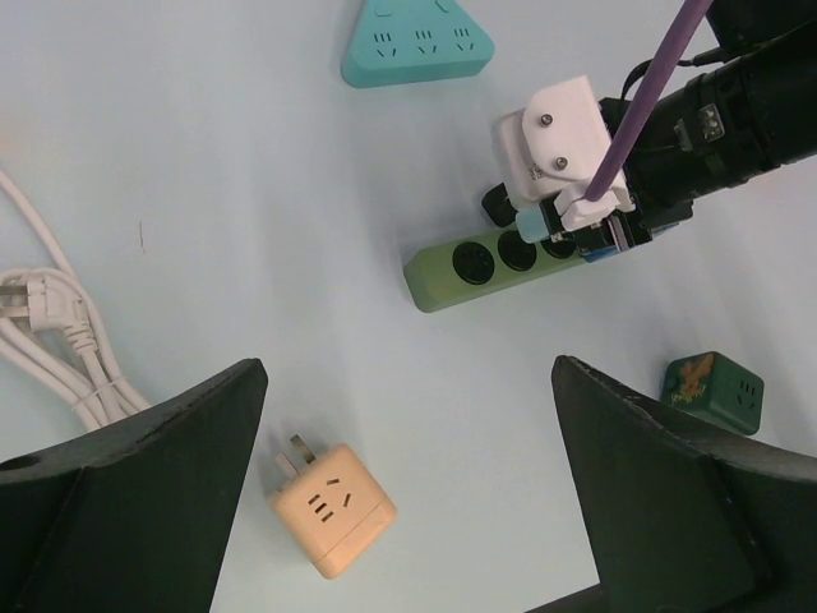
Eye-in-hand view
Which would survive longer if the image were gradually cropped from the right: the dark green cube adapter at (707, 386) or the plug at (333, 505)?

the plug

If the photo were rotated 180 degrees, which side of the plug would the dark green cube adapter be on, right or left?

left

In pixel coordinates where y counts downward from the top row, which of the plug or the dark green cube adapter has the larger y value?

the plug

